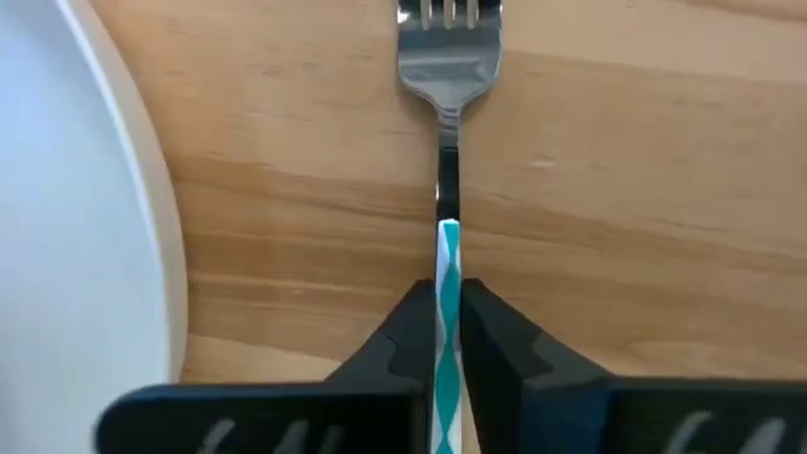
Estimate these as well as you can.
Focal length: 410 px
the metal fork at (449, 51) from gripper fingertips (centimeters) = 6.1
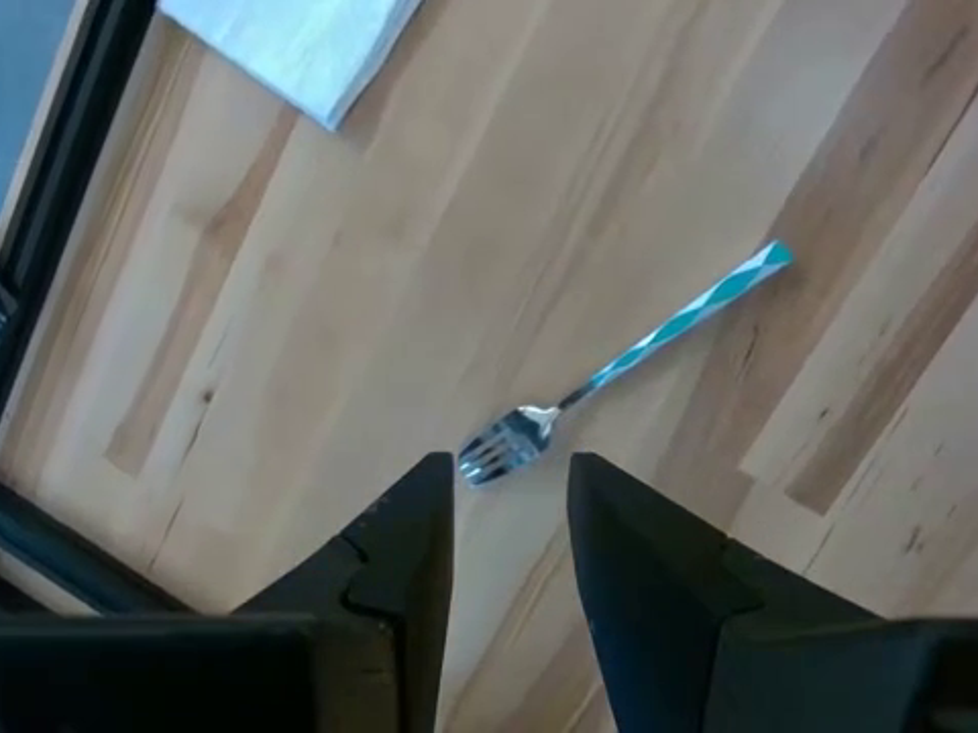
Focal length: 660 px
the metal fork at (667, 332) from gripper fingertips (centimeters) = 21.1
